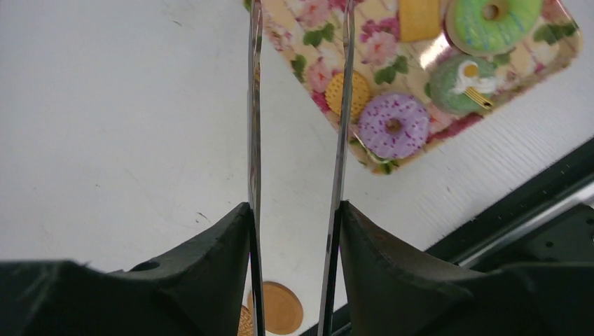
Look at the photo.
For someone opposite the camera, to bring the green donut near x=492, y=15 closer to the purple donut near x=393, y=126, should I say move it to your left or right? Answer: Right.
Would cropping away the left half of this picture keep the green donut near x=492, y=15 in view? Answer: Yes.
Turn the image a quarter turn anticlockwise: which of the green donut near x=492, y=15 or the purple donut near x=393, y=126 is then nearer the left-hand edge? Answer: The green donut.
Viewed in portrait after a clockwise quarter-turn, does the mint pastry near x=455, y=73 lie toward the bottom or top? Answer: Bottom.
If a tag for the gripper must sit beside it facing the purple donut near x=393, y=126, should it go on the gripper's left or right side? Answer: Right.
